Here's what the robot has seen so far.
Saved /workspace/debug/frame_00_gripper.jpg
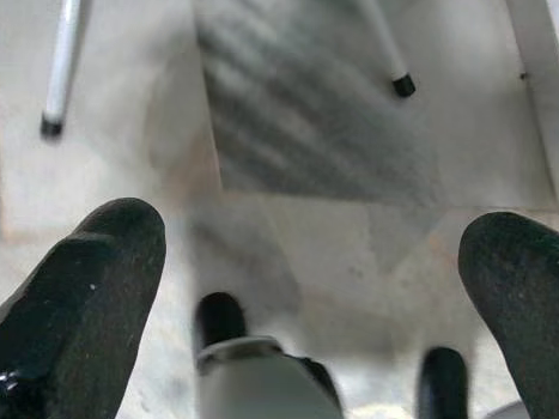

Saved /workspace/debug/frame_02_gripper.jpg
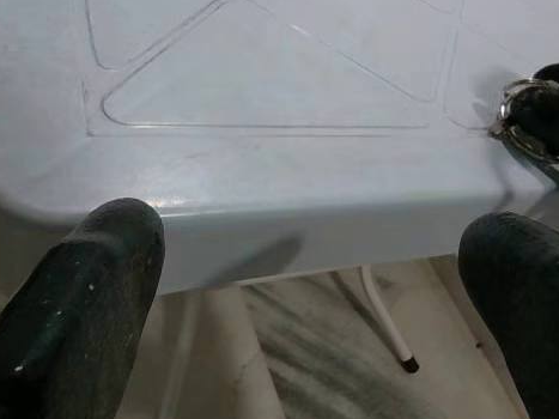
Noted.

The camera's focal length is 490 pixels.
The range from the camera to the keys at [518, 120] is 22cm.
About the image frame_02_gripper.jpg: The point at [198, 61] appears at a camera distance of 19cm.
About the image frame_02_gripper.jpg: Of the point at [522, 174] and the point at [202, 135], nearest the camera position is the point at [202, 135].
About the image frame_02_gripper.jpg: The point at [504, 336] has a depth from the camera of 9cm.
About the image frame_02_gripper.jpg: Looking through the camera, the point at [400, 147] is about 20cm away.
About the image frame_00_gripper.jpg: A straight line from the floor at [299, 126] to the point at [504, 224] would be 61cm long.
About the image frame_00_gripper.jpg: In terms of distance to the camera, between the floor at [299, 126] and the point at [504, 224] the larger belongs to the floor at [299, 126].
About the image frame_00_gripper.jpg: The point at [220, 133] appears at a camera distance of 68cm.
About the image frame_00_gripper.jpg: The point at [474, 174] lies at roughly 72cm from the camera.
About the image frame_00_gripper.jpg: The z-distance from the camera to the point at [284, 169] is 68cm.
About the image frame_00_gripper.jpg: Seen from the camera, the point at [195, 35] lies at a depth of 69cm.
